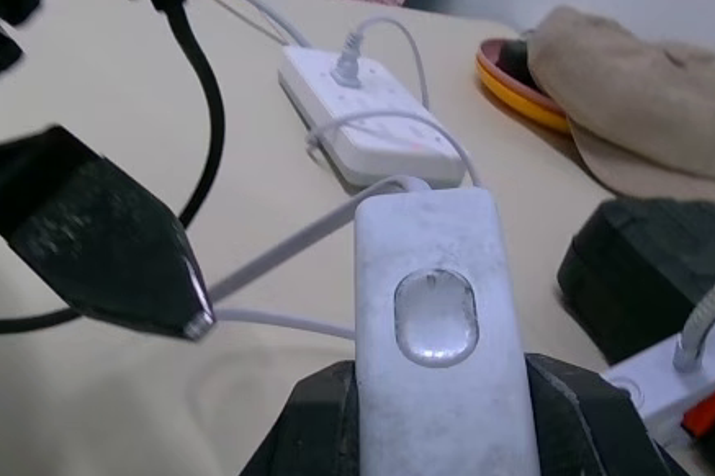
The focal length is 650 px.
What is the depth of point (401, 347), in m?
0.093
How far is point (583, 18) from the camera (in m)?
0.627
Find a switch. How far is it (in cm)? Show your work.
Pixel: (445, 362)
Edges: (395, 318), (476, 318)
Apparent size = 476 - 395 = 81 px
Actual size ≈ 1.2 cm
Depth = focal length × actual size / apparent size = 650 × 1.2 / 81 = 9.6 cm
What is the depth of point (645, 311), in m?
0.344
